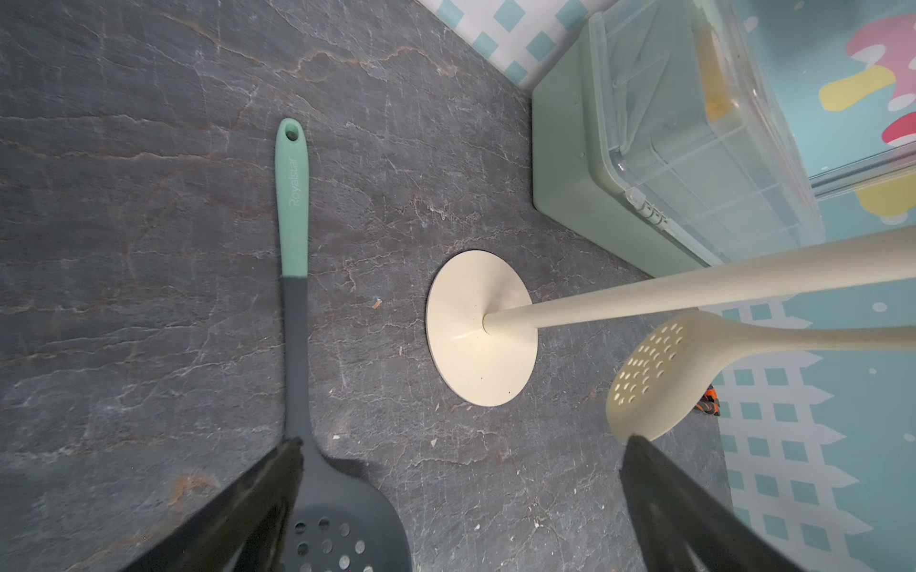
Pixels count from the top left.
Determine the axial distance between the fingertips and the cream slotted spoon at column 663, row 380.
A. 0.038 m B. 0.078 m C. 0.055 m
B
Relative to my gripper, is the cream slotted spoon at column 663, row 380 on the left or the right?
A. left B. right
B
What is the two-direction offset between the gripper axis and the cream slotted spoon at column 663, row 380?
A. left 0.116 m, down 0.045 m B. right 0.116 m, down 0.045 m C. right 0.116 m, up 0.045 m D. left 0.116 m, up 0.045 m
B
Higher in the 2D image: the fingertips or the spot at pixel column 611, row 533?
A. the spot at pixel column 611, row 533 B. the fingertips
B
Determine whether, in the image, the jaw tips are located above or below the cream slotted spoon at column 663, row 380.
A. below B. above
A
